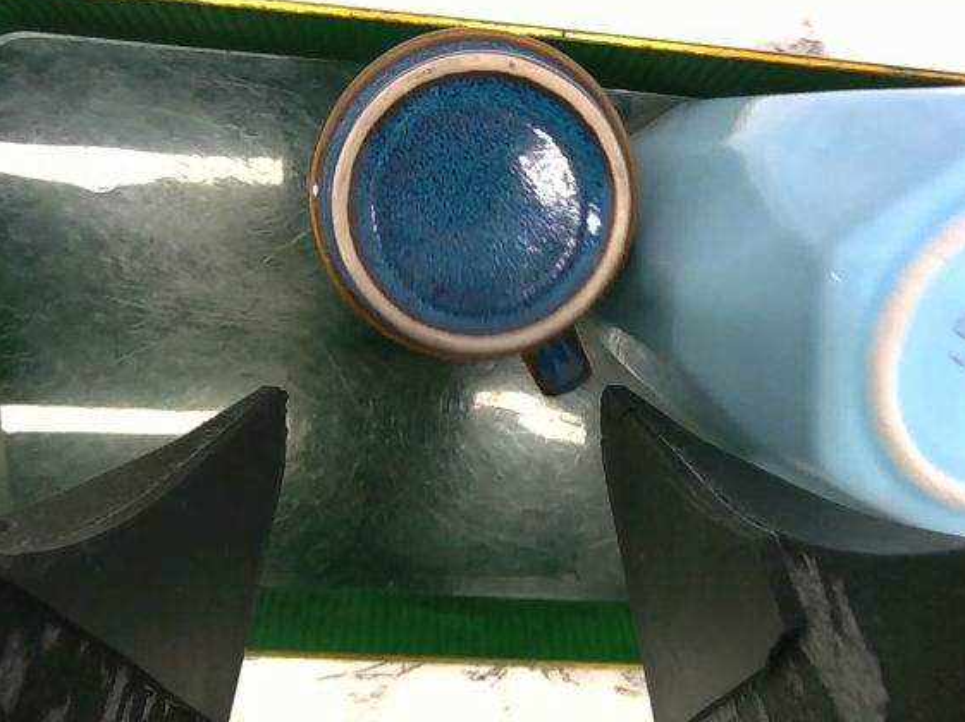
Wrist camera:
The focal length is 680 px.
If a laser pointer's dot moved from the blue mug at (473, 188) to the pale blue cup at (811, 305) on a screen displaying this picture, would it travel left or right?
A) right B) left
A
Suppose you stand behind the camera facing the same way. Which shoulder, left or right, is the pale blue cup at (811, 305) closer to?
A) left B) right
B
